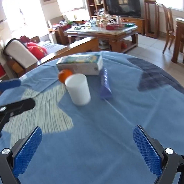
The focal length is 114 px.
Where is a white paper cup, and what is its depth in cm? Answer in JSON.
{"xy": [78, 89], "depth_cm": 20.6}
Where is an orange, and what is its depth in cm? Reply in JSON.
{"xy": [65, 74], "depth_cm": 28.6}
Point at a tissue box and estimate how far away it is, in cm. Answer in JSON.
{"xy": [81, 64], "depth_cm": 28.8}
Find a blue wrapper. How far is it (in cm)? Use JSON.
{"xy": [105, 84], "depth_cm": 24.7}
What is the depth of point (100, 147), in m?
0.16
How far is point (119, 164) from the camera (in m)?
0.14
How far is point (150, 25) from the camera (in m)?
2.39
